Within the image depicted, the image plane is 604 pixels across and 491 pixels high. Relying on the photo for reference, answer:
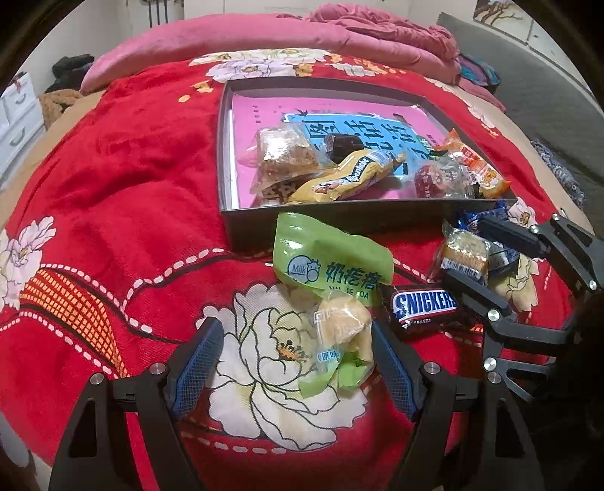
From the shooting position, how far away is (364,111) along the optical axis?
25.2cm

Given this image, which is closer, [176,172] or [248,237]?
[248,237]

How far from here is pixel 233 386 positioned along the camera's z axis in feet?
0.30

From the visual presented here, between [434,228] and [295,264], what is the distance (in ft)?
0.41

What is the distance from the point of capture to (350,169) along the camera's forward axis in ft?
0.50

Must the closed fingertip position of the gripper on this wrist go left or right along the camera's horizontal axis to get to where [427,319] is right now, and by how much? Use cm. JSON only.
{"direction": "right", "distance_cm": 7.2}

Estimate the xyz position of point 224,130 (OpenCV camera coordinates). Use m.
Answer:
(-0.064, -0.112, 0.175)

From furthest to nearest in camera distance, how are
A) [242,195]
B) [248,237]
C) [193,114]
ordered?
[193,114] > [242,195] > [248,237]

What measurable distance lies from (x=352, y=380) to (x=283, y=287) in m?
0.06

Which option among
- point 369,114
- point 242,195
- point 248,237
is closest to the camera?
point 248,237

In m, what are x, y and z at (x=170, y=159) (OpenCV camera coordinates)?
(-0.117, -0.092, 0.178)

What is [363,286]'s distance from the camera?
0.13m

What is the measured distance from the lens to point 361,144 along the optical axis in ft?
0.55

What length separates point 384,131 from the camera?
229 mm

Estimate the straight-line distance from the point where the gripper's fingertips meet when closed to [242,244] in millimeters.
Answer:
55

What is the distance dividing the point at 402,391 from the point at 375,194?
0.475 ft

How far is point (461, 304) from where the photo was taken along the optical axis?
0.12 metres

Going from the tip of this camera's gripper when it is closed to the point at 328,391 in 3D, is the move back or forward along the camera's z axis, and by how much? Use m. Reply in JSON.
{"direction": "back", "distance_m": 0.030}

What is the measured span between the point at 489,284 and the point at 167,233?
0.806 feet

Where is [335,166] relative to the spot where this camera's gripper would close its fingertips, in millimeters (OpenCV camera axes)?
(27, -100, 24)

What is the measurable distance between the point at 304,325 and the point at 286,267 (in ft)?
0.10

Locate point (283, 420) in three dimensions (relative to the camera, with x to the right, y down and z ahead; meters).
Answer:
(-0.006, 0.074, 0.088)

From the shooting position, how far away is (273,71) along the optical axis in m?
0.29

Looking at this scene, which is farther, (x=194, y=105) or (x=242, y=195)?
(x=194, y=105)

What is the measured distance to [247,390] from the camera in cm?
9.3

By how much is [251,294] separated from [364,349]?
0.209 ft

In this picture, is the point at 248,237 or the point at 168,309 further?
the point at 248,237
